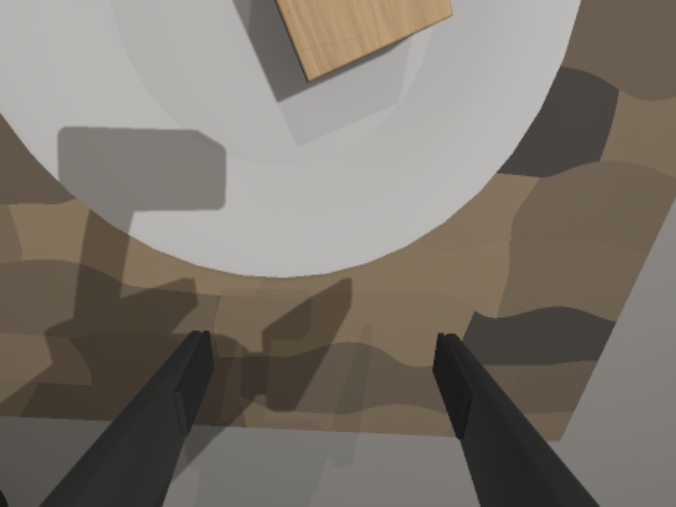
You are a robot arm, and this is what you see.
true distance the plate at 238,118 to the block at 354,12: 0.073m
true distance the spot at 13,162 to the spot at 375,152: 0.165m
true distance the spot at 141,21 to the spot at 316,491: 0.296m
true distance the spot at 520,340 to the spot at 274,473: 0.185m
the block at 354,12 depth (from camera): 0.117m
